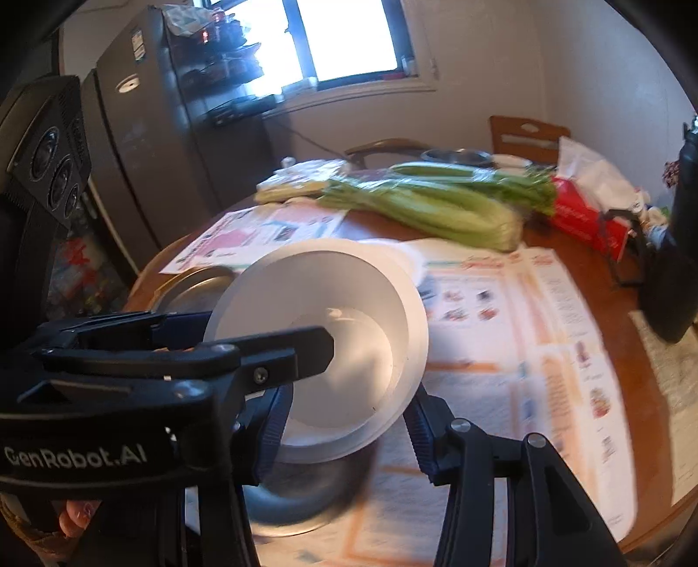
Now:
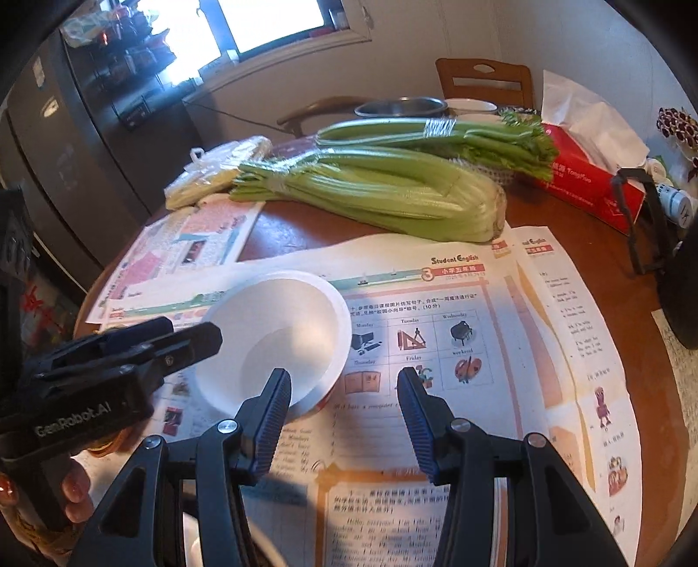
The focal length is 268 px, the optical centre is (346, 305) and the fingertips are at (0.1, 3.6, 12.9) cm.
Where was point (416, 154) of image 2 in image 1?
[466, 191]
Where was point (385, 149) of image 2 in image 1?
[444, 185]
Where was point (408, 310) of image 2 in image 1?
[450, 282]
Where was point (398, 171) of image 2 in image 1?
[452, 200]
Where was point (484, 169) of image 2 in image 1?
[510, 205]
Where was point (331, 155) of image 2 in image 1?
[406, 184]
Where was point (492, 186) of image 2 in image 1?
[513, 214]
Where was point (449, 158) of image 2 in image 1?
[487, 196]
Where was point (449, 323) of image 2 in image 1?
[477, 292]
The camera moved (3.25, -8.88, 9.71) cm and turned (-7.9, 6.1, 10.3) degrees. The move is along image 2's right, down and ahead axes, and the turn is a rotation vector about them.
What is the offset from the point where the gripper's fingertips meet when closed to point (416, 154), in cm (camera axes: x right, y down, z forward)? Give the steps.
Match in image 1: (466, 191)
Lens distortion: too large to triangulate
Depth by eye: about 20.9 cm
Right of the camera: about 6.4 cm
Down from the camera: about -13.7 cm
From the fingertips = (right, down, depth) - fingertips = (6.4, -13.7, 20.9) - (0.1, 3.6, 12.9) = (6.3, -17.3, 8.0) cm
Between the fingers? no
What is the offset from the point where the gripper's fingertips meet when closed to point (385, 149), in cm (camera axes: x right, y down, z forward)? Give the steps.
Match in image 1: (444, 185)
Lens distortion: too large to triangulate
Depth by eye: about 23.4 cm
Right of the camera: about 4.0 cm
Down from the camera: about -15.6 cm
From the fingertips = (right, down, depth) - fingertips = (4.0, -15.6, 23.4) - (0.1, 3.6, 12.9) = (3.9, -19.2, 10.5) cm
Between the fingers? no
